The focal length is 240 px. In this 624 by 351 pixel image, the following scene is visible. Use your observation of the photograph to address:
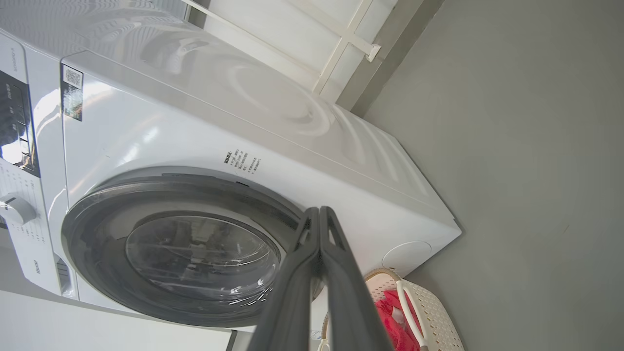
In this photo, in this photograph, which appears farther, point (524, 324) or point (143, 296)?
point (143, 296)

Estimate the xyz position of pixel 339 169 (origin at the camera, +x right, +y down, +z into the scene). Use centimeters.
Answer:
(4.8, -4.3, 40.6)

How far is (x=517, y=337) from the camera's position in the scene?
14.96 inches

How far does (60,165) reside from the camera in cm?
34.1

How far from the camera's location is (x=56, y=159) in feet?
1.099

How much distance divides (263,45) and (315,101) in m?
0.710

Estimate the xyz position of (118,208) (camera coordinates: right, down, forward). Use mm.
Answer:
(-290, 21, 356)

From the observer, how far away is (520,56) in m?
0.535

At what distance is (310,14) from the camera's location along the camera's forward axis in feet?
3.412

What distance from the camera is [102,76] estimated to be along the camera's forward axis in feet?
0.927

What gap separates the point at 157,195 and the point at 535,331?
2.031 feet

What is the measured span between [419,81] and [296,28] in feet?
2.147

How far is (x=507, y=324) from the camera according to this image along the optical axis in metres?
0.400

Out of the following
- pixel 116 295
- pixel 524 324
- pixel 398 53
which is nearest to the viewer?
pixel 524 324

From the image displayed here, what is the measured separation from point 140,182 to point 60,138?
12.2 centimetres

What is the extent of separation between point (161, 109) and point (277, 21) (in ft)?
3.486

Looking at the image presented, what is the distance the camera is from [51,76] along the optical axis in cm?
27.2

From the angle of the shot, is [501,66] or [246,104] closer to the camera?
[246,104]

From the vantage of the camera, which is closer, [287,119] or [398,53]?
[287,119]

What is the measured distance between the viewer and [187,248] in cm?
53.1

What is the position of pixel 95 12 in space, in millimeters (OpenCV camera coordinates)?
(-380, -321, 398)

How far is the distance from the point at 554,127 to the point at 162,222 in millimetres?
756

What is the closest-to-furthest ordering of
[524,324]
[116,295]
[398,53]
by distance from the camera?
[524,324] → [116,295] → [398,53]
